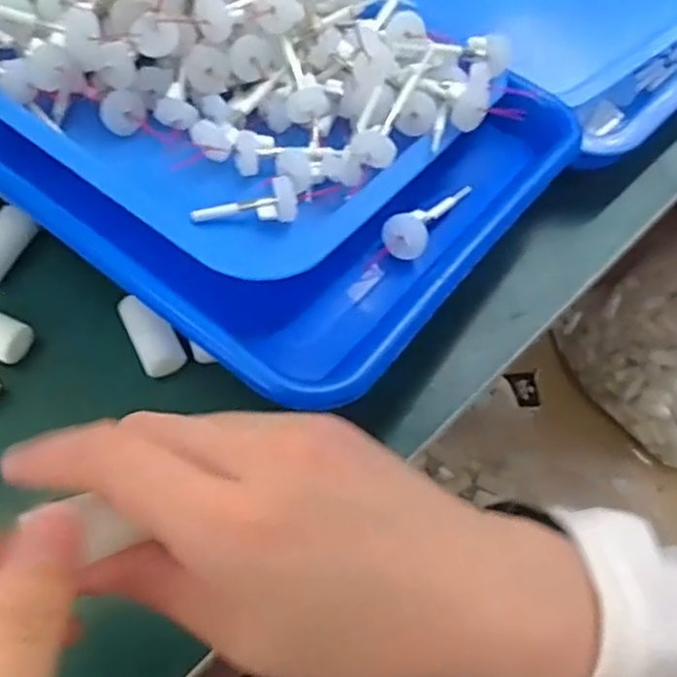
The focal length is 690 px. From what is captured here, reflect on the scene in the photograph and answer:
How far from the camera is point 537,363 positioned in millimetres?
1134

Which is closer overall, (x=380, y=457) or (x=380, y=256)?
(x=380, y=457)

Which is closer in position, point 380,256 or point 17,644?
point 17,644

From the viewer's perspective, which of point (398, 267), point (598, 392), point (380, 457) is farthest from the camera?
point (598, 392)

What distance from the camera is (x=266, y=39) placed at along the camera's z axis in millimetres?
344

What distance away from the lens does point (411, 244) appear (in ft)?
1.056

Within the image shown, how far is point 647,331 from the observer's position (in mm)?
1041

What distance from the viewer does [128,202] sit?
0.967 feet

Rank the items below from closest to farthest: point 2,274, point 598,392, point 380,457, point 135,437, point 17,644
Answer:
point 17,644
point 135,437
point 380,457
point 2,274
point 598,392

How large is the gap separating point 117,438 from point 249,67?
23.1 centimetres

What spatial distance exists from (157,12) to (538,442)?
36.29 inches

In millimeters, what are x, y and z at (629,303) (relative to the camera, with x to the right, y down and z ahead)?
(449, -55, 1069)

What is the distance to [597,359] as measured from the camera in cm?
106.9

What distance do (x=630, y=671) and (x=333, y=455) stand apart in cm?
10.1

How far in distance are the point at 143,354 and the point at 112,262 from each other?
0.074 metres

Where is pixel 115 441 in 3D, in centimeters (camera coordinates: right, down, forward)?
(-5.7, 2.6, 17.7)

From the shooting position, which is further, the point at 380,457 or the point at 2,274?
the point at 2,274

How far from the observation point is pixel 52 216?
11.47 inches

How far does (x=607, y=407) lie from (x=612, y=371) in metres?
0.074

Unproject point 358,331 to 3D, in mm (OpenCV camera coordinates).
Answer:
(9, -3, 309)

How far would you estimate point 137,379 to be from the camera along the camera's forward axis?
0.348m

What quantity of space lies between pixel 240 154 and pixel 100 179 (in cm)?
7.0

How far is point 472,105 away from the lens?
0.334 metres
